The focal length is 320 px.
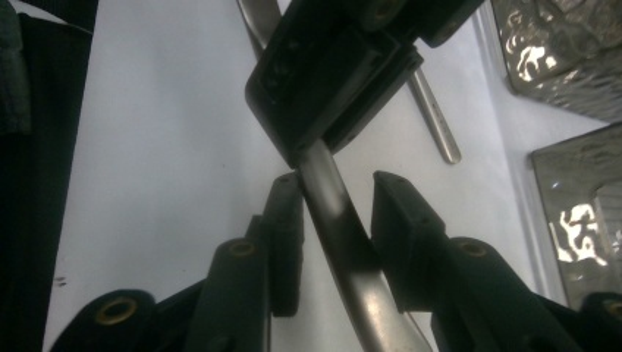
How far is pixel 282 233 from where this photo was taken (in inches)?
2.66

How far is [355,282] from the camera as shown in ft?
0.247

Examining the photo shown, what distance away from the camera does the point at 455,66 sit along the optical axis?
219 millimetres

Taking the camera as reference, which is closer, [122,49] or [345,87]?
[345,87]

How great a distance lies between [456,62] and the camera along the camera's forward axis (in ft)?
0.724

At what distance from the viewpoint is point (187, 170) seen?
0.123 metres

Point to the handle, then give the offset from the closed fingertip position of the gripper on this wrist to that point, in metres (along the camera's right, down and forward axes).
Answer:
(333, 213), offset (-0.003, 0.003, -0.034)

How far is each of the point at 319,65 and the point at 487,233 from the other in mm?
169

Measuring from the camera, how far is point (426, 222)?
70mm

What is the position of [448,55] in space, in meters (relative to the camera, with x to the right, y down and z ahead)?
(0.095, -0.083, 0.218)

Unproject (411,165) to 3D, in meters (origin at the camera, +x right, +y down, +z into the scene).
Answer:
(0.056, -0.006, 0.176)

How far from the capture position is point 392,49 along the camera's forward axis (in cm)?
7.0

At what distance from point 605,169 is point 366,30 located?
206 millimetres

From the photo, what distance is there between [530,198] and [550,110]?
0.095m

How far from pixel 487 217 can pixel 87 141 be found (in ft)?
0.675

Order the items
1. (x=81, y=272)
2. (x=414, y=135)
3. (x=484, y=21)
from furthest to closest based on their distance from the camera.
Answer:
(x=484, y=21)
(x=414, y=135)
(x=81, y=272)

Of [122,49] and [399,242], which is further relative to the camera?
[122,49]

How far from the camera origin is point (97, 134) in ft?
0.371
